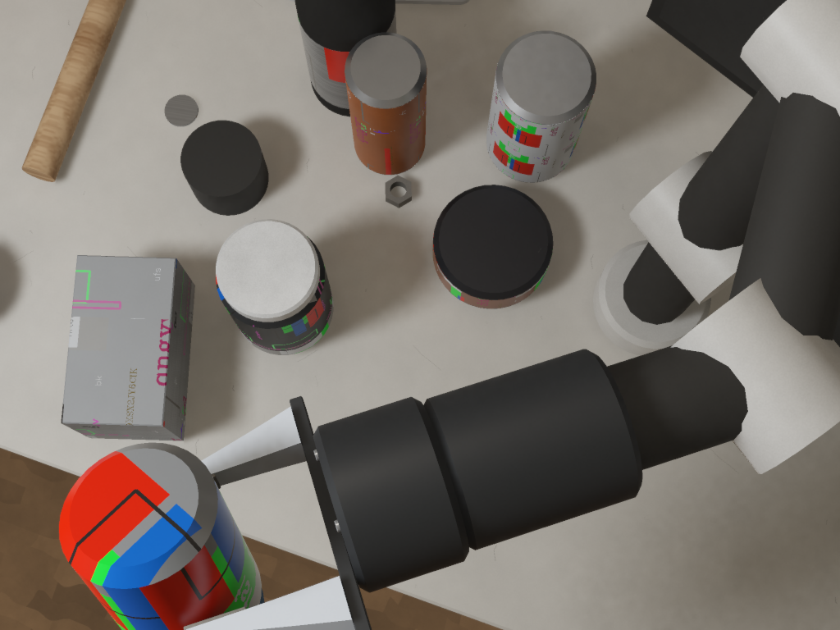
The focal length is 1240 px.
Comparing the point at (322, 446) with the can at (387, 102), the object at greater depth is the can at (387, 102).
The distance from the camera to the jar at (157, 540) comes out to 45.7 cm.
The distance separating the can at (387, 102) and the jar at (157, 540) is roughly 40.5 cm.
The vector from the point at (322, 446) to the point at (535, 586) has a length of 39.7 cm.
